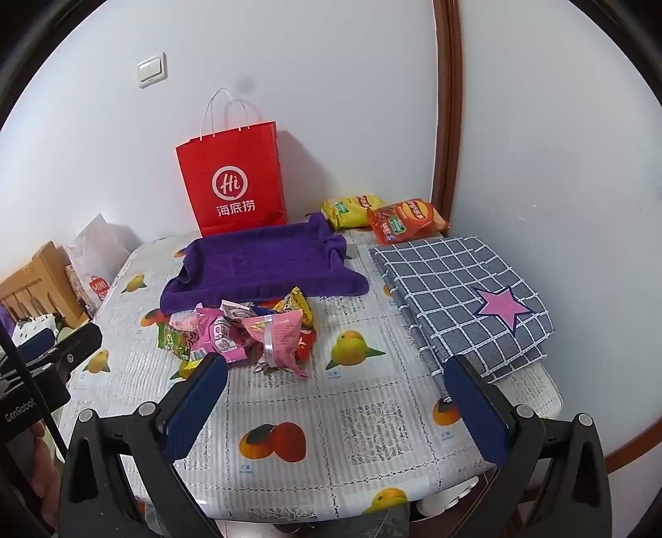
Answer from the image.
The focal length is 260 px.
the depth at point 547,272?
around 40.3 centimetres
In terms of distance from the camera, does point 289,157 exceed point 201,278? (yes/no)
yes
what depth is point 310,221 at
around 60.7 centimetres
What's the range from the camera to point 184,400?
around 6.9 centimetres
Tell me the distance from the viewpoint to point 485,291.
around 40.4 centimetres
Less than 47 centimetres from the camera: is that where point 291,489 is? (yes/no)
yes
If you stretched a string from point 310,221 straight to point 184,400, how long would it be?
around 57.0 centimetres
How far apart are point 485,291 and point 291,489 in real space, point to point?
around 42.9 centimetres
